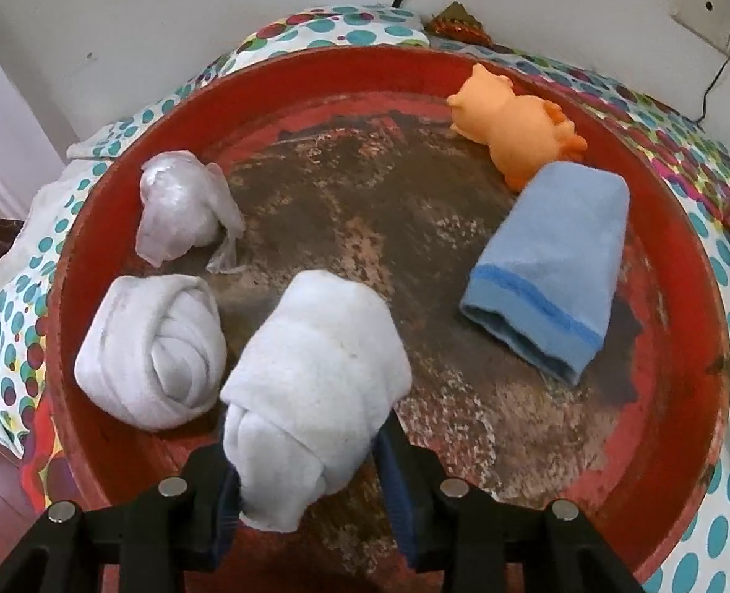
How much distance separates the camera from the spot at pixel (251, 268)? ~0.173 m
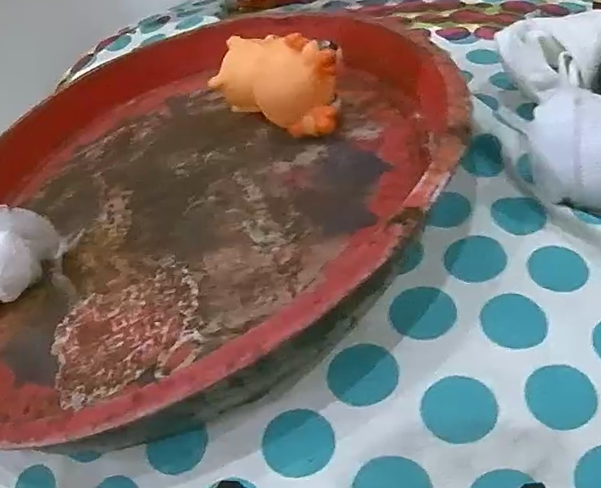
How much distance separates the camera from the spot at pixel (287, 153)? ~0.278 m
